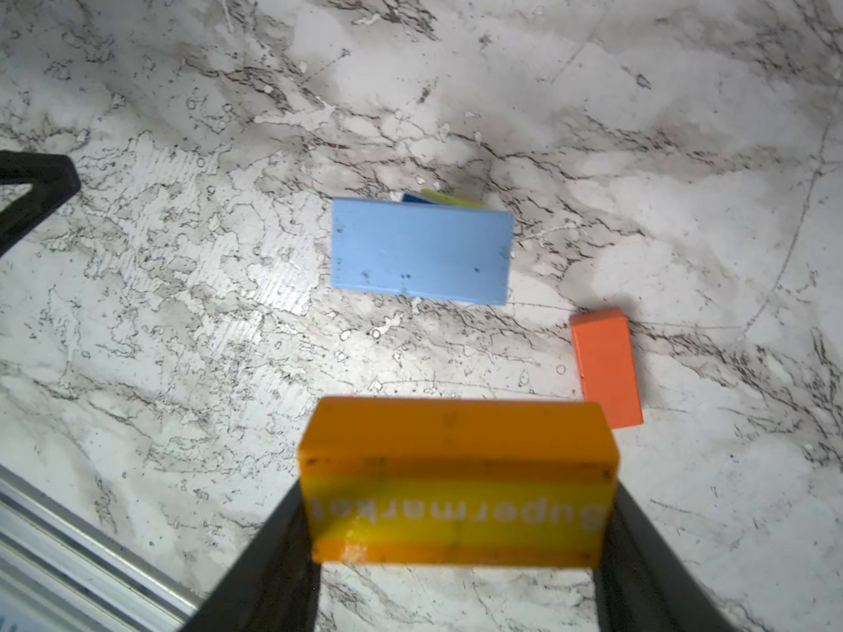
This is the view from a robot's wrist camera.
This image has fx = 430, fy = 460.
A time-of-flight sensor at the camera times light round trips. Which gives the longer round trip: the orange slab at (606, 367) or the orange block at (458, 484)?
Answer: the orange slab
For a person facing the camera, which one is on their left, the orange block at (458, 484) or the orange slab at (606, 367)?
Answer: the orange slab
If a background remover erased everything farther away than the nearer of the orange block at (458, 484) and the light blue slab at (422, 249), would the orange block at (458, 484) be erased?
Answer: no
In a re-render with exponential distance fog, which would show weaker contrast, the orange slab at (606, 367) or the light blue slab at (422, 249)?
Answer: the orange slab
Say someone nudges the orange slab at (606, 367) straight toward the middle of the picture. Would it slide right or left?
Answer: left
